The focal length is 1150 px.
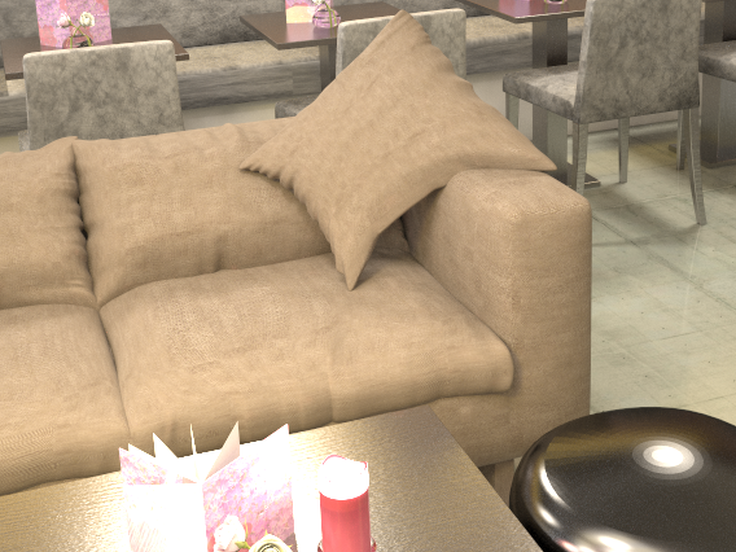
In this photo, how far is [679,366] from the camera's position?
9.17ft

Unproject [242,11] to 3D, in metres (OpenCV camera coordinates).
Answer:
(-0.47, -0.99, 4.21)

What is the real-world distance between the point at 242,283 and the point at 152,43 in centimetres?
84

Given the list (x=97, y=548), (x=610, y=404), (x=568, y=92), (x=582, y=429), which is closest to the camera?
(x=97, y=548)

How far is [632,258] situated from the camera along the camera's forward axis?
339 centimetres

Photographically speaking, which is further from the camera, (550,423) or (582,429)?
(550,423)

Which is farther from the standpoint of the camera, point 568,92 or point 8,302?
point 568,92

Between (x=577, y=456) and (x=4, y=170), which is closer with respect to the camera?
(x=577, y=456)

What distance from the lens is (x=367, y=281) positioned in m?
2.31

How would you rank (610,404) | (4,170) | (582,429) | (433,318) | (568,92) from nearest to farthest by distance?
(582,429), (433,318), (4,170), (610,404), (568,92)

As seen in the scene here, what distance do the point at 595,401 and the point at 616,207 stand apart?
4.13ft

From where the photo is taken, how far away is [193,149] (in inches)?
93.4

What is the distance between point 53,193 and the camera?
230cm

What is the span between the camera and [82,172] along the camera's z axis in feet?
7.76

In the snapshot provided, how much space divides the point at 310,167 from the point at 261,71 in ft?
5.68

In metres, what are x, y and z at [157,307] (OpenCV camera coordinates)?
(-0.41, 0.06, 2.24)

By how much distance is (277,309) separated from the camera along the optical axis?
222cm

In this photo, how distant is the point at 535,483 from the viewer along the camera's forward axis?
163cm

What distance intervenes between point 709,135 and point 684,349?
5.17 ft

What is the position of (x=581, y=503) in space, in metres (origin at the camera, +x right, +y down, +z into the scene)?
(0.28, 0.29, 1.57)

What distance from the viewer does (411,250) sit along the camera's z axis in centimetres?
251

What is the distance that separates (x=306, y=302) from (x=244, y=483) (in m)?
0.80

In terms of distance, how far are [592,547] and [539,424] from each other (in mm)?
687
